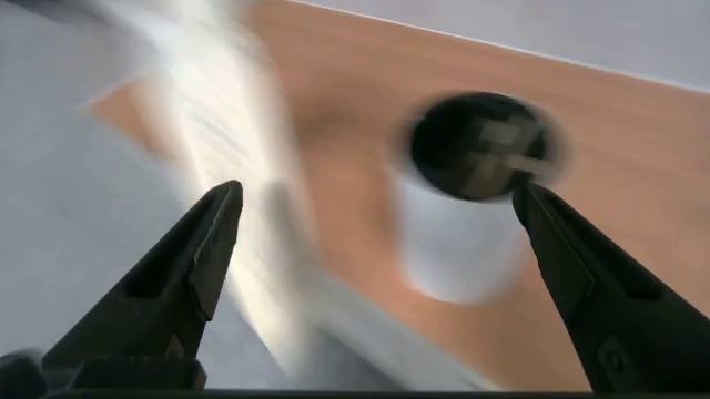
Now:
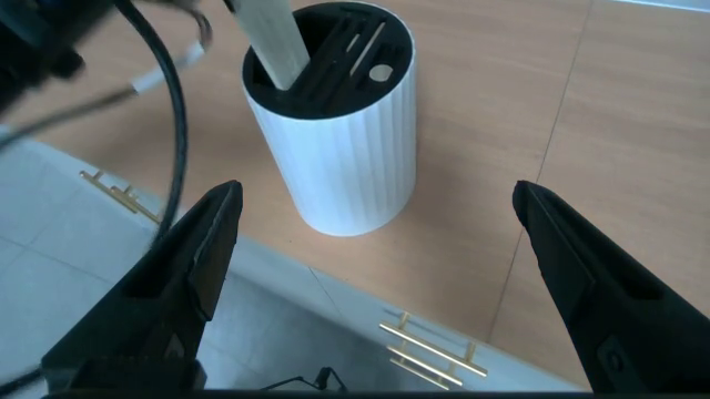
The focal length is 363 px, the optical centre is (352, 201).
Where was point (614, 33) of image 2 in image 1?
out of view
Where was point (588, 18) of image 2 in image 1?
[701, 109]
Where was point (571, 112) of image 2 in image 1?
[683, 206]
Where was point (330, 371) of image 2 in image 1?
out of view
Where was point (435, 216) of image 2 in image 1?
[532, 296]
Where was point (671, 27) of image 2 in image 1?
out of view
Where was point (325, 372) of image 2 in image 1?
out of view
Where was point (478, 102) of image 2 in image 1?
[579, 183]
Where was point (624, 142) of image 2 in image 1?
out of view
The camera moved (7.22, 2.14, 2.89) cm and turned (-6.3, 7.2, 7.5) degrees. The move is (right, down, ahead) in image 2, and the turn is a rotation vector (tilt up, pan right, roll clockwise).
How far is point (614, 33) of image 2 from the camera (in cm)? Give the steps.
Match in image 1: out of view, so can't triangulate
Estimated depth: about 59.1 cm
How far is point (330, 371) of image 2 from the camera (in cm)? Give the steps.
Match in image 1: out of view, so can't triangulate
Estimated depth: about 110.2 cm
